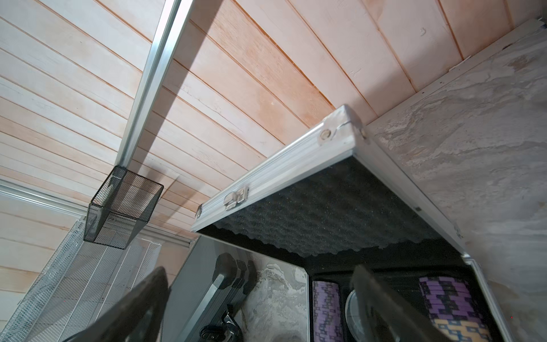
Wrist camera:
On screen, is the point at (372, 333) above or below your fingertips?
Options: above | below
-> below
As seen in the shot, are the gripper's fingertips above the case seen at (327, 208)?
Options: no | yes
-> no
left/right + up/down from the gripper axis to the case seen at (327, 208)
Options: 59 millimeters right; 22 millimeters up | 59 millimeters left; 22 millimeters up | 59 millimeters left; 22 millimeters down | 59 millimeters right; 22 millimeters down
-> 59 millimeters right; 22 millimeters down
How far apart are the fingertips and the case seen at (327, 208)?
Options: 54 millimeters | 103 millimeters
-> 103 millimeters
